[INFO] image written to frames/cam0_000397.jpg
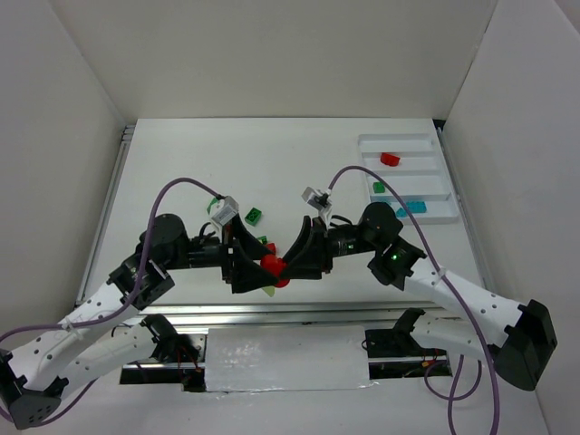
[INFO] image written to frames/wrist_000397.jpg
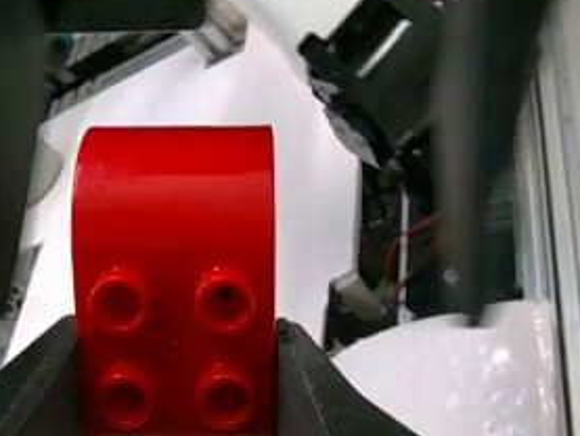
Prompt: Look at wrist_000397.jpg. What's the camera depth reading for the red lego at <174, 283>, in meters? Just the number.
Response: 0.127

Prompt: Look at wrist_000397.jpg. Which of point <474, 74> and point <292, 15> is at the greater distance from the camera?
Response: point <292, 15>

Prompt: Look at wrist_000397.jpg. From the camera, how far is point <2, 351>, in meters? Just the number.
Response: 0.756

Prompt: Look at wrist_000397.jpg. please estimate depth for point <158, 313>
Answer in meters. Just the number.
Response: 0.127

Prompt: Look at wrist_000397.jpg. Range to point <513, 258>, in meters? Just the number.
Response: 0.492

